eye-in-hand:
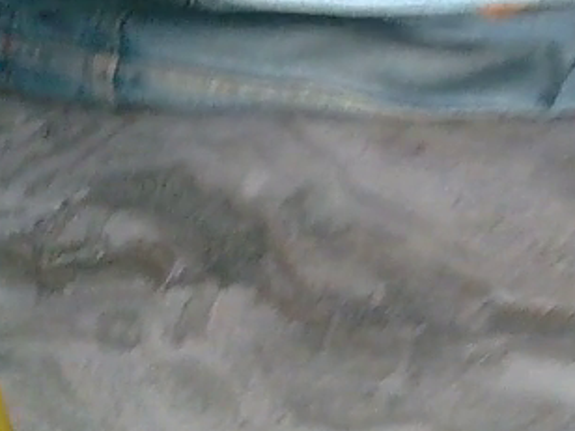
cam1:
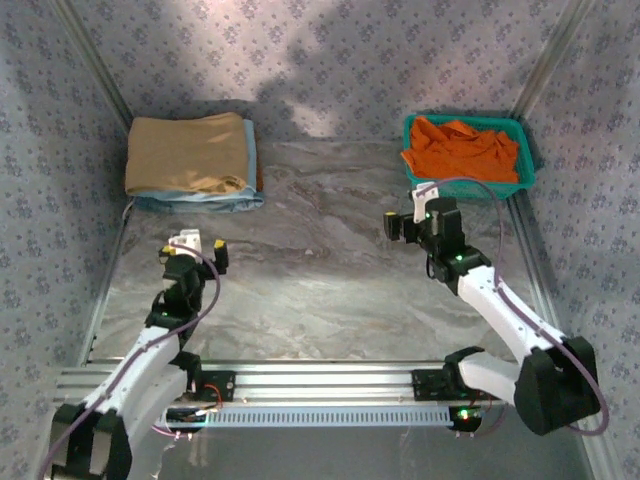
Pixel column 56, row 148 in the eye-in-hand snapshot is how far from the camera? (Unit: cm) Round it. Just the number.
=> 33
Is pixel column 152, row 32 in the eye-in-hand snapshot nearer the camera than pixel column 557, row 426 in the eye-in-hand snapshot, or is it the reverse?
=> pixel column 557, row 426 in the eye-in-hand snapshot
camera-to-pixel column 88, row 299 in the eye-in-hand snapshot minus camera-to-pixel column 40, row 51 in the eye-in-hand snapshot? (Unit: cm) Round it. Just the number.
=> -5
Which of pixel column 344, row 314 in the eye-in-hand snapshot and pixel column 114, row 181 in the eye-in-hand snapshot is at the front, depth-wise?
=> pixel column 344, row 314 in the eye-in-hand snapshot
